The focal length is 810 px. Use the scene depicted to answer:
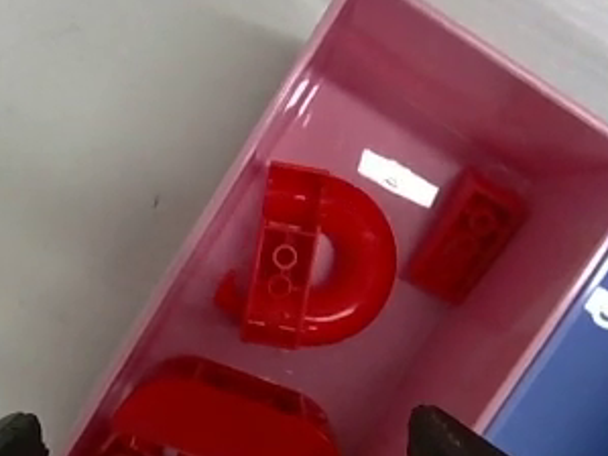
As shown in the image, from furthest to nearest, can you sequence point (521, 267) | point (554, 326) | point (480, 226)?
point (480, 226) → point (521, 267) → point (554, 326)

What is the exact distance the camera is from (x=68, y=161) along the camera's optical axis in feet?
0.758

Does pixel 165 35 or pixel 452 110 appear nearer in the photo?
pixel 452 110

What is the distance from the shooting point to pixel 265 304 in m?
0.214

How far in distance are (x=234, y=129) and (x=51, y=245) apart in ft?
0.206

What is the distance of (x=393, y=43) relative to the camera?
0.186m

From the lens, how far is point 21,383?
0.758 feet

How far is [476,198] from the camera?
0.220 metres

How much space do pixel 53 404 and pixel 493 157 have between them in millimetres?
143

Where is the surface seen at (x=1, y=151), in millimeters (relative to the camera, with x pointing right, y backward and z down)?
(-87, -230, -22)

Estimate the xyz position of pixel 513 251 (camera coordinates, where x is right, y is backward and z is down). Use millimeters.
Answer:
(54, -211, 6)

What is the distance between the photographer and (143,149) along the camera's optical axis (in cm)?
23.2

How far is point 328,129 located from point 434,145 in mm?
30

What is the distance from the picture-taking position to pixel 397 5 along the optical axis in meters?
0.165

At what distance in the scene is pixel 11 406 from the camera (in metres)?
0.231

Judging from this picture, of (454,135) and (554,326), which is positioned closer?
(554,326)

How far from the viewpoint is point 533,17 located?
239 millimetres

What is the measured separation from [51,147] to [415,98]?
4.04 inches

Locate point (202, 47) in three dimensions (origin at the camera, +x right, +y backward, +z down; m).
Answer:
(-0.029, -0.233, -0.050)

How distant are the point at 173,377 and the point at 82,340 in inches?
1.70

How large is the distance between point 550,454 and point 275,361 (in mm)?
87

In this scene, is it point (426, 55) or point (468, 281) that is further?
point (468, 281)

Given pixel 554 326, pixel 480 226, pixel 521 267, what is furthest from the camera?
pixel 480 226
